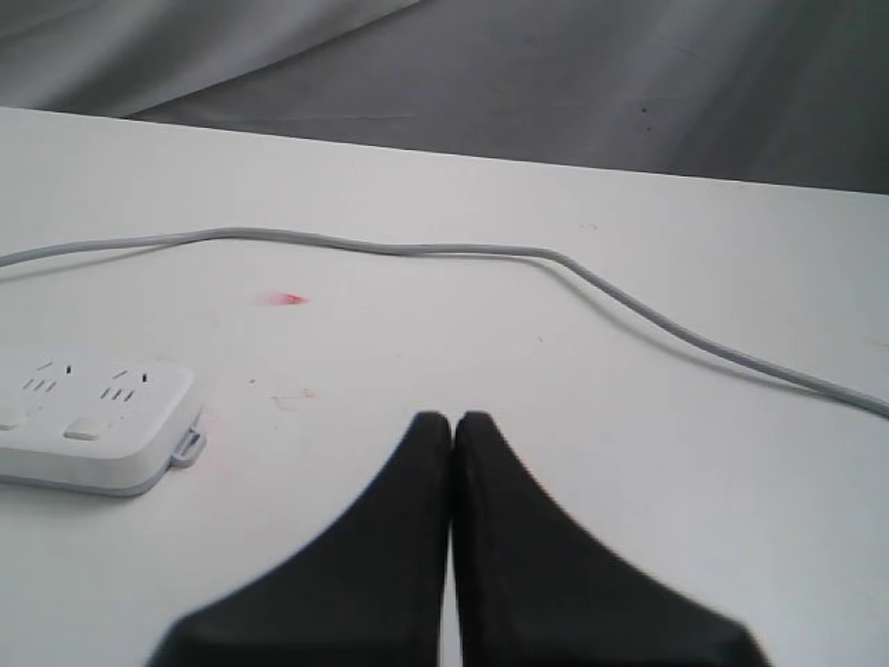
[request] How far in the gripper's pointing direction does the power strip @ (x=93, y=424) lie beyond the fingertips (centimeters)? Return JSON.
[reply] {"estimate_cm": 19.1}
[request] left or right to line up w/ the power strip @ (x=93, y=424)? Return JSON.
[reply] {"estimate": "left"}
